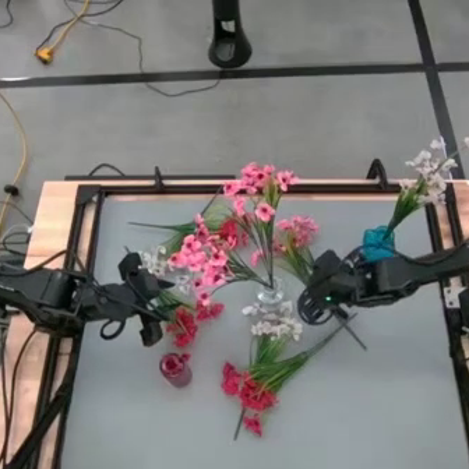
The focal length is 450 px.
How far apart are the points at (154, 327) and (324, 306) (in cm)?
35.1
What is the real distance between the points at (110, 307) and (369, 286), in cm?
46.3
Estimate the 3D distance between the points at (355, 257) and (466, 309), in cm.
24.7
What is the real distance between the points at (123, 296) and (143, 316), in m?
0.120
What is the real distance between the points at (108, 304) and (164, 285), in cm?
20.1
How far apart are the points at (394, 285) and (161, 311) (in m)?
0.438
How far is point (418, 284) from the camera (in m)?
0.770
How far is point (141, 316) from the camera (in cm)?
86.5
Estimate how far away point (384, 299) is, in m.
0.781
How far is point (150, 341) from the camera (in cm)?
83.9
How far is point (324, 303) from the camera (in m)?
0.938
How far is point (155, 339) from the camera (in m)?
0.835
